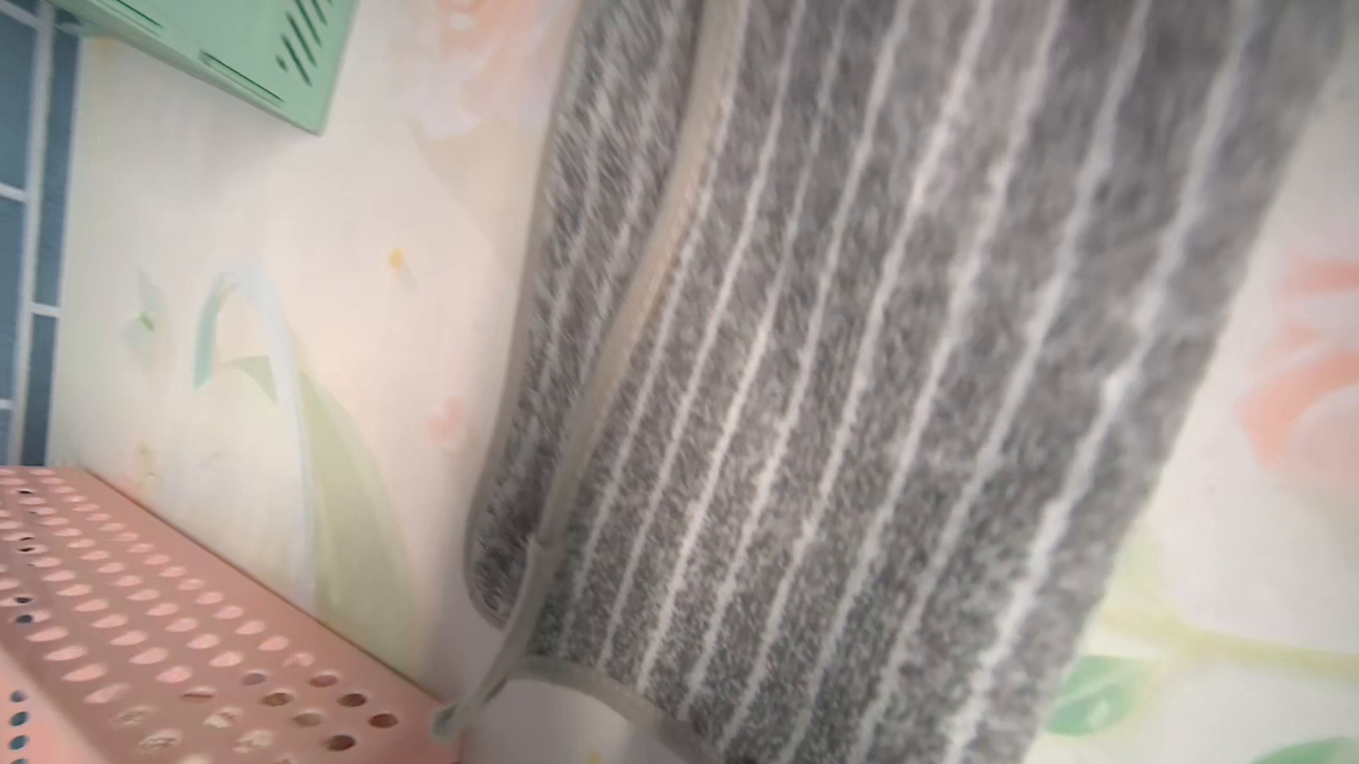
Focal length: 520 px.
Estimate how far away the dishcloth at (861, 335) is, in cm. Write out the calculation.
True size ≈ 15.1 cm
Edge pixels: (536, 201), (1164, 461)
Size in pixels = √((1164 - 536)² + (461 - 201)²) = 680 px
Distance = focal length · true size / size in pixels = 520 · 15.1 / 680 = 11.5 cm
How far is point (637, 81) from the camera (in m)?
0.14
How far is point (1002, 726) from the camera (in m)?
0.10
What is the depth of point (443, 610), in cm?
17.7
